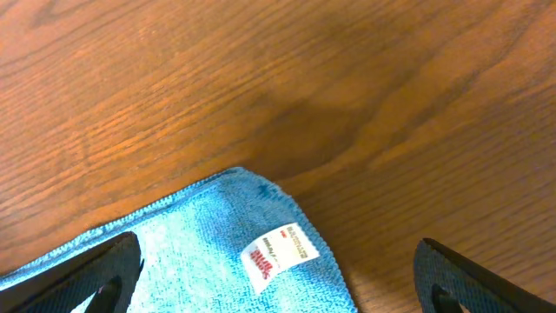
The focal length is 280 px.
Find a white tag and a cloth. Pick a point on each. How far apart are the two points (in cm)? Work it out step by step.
White tag: pixel (282, 248), depth ≈ 13.2 cm
Cloth: pixel (195, 229), depth ≈ 15.2 cm
Difference in the image plane ≈ 4.7 cm
Depth difference = 15.2 - 13.2 = 2.0 cm
Distance = √(difference in the image plane² + depth difference²) = √(4.7² + 2.0²) = 5.1 cm
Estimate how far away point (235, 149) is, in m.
0.170
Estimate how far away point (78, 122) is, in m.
0.206
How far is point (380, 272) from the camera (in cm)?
13.5
